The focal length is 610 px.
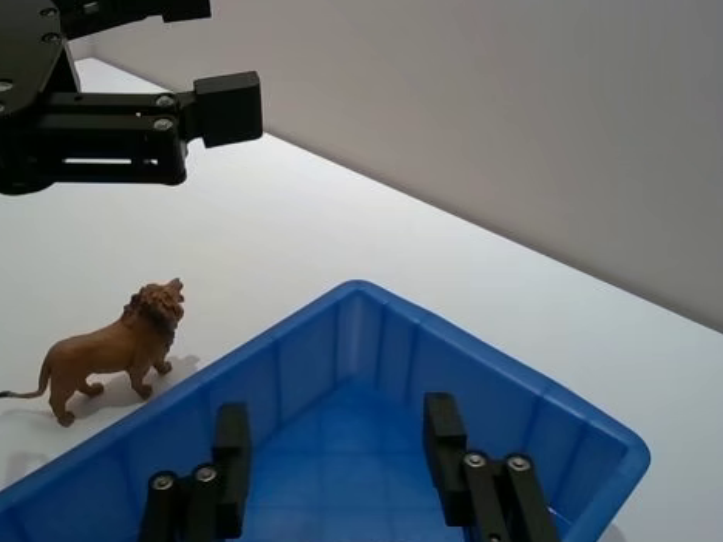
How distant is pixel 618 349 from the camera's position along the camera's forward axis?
43.6 centimetres

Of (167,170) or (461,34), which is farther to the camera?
(461,34)

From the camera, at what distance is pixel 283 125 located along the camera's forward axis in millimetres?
671

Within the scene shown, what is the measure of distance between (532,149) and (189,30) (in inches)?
17.22

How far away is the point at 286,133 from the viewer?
26.40 inches

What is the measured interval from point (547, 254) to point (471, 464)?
16.02 inches

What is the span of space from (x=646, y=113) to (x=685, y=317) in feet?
0.520

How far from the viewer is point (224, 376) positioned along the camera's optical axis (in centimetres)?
29.8

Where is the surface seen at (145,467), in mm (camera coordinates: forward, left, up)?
(281, 102, -93)

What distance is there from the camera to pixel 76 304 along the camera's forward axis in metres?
0.441

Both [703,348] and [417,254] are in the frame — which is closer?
[703,348]

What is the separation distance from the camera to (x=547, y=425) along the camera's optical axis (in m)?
0.302

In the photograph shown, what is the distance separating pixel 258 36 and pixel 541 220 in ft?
1.158

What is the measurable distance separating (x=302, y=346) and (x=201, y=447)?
7.5 cm

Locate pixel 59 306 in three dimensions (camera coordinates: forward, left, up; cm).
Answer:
(43.8, 22.5, -2.7)

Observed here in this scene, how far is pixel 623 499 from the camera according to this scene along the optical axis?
257 millimetres

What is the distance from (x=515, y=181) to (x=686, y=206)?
0.430 ft

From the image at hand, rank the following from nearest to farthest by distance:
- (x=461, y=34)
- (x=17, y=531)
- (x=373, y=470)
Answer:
(x=17, y=531)
(x=373, y=470)
(x=461, y=34)

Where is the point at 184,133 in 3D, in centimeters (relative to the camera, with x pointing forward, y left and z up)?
(16.6, 4.9, 3.8)

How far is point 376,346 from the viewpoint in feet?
1.206

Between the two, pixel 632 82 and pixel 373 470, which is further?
pixel 632 82

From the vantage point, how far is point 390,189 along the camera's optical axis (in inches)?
23.42

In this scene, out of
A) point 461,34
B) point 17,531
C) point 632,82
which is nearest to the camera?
point 17,531
